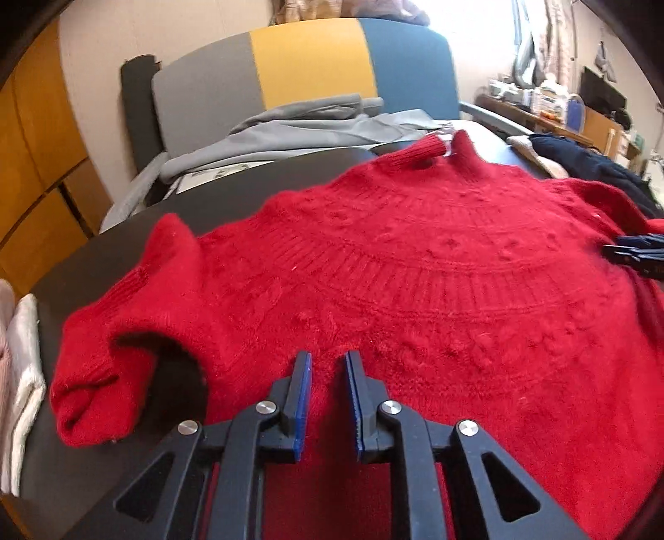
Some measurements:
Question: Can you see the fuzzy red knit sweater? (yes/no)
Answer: yes

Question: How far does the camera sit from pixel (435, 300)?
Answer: 137 mm

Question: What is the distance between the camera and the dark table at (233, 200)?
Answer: 298 mm

